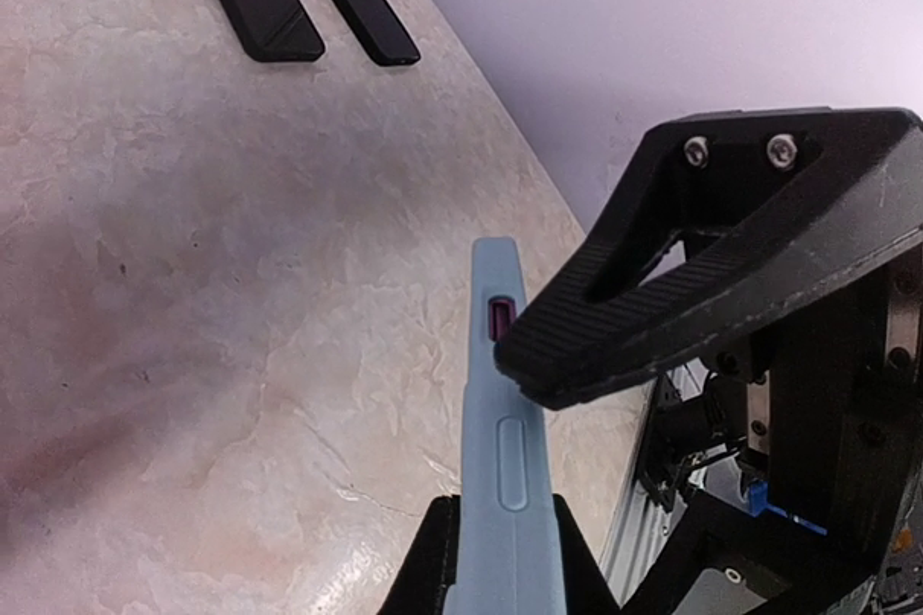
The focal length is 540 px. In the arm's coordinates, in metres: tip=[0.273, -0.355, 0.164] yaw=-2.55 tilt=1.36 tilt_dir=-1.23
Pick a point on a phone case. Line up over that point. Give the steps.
Phone case: pixel (271, 25)
Going straight down, the gripper lands at: (200, 565)
Offset right in the picture: about -0.083 m (measured in the arm's xy plane; from this camera angle, the point appears right of the landing spot)
Offset up in the picture: about 0.333 m
Picture right, in the arm's axes = (cos(yaw), sin(yaw)) = (cos(-2.55), sin(-2.55)) = (-0.830, -0.558)
Picture up, in the arm's axes = (-sin(yaw), cos(yaw)) = (0.558, -0.830)
Move = offset right * picture right + offset up * picture up = -0.083 * (-0.830, -0.558) + 0.333 * (0.558, -0.830) = (0.255, -0.230) m
Goal = tip + move = (0.273, -0.355) + (0.255, -0.230) = (0.528, -0.585) m
Length of the move = sqrt(0.255^2 + (-0.230)^2) = 0.343 m
Lined up before moving (within 0.02 m)? 0.343 >= 0.02, so no
